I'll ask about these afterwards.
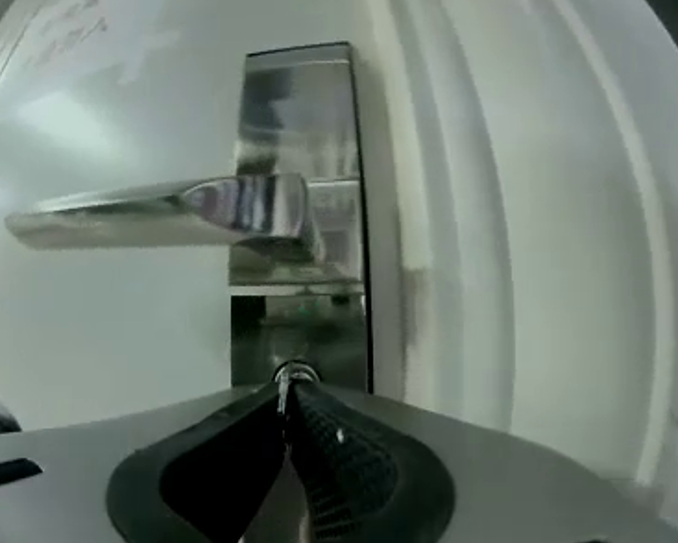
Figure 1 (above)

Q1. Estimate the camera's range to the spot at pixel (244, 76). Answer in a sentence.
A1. The distance from the camera to the spot at pixel (244, 76) comes out to 0.148m.

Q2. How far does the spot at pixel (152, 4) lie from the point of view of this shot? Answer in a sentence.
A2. Relative to the camera, the spot at pixel (152, 4) sits at a depth of 0.159m.

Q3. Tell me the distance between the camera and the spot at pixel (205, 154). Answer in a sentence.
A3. Along the camera's viewing axis, the spot at pixel (205, 154) is 0.145m out.

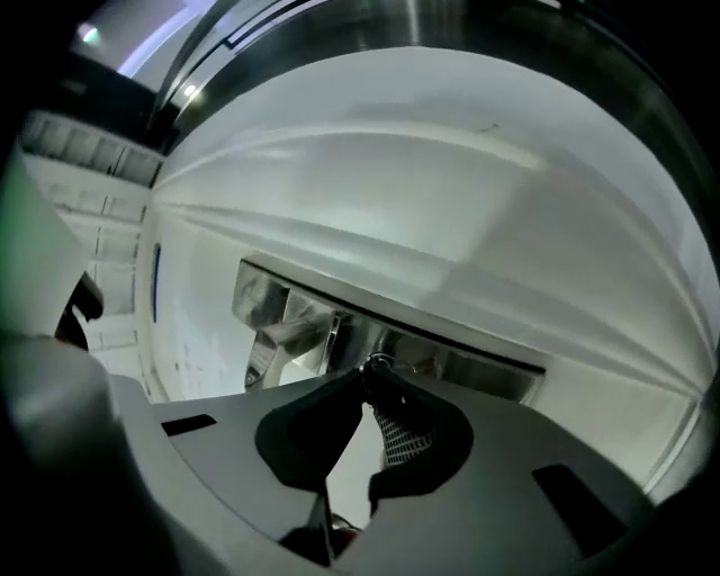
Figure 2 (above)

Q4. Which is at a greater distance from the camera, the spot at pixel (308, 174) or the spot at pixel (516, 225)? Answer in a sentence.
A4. Of the pair the spot at pixel (308, 174) and the spot at pixel (516, 225), the one farther out is the spot at pixel (308, 174).

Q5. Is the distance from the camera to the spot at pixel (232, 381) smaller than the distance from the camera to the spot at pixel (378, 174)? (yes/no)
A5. no

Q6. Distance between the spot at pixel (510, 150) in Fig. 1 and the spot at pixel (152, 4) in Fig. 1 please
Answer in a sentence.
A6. The vector from the spot at pixel (510, 150) in Fig. 1 to the spot at pixel (152, 4) in Fig. 1 has a length of 0.323m.

